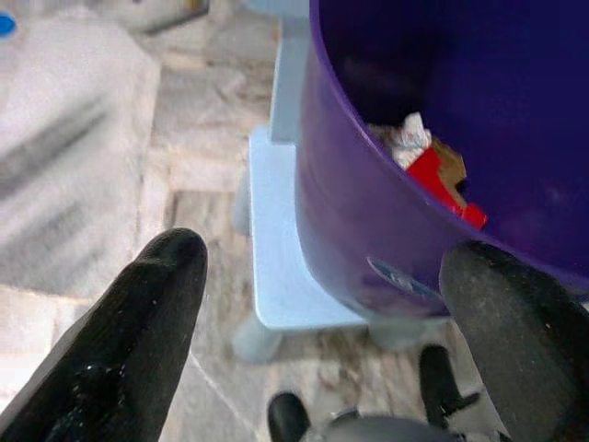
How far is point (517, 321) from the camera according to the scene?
0.233 ft

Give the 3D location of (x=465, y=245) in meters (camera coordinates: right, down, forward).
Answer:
(0.043, 0.007, 0.098)

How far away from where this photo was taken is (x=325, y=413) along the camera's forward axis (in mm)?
630

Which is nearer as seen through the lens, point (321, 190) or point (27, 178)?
point (321, 190)

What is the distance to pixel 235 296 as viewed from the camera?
68.9 cm

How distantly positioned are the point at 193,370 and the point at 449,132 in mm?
535

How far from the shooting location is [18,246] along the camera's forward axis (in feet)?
2.220

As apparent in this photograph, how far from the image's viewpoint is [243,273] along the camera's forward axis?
0.710 meters

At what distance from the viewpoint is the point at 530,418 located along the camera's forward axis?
68mm

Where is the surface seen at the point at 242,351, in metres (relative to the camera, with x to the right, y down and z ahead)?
(-0.098, 0.230, 0.650)

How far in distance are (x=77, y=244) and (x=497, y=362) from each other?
2.509ft

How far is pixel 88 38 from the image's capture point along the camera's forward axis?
2.935 ft

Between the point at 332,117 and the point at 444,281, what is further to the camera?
the point at 332,117

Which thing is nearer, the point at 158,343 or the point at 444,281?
the point at 158,343

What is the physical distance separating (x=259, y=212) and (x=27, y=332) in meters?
0.480

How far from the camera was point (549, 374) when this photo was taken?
2.46 inches

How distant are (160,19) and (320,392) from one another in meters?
0.944
